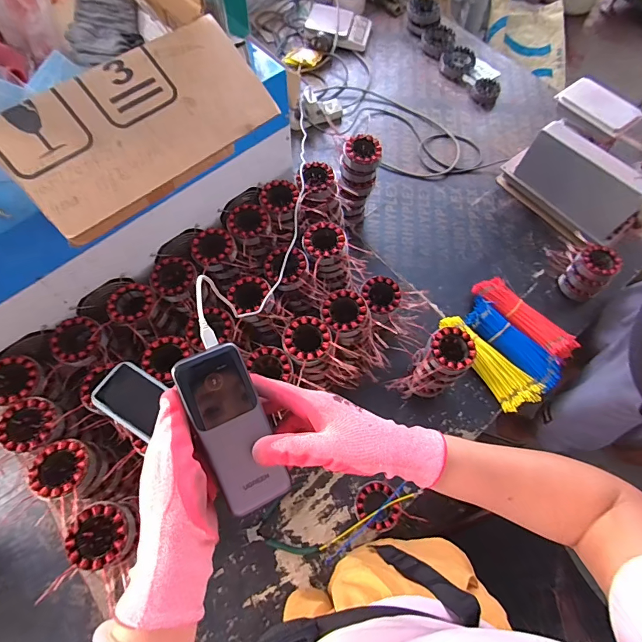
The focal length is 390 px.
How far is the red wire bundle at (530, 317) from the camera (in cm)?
92.6
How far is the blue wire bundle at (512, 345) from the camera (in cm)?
89.7
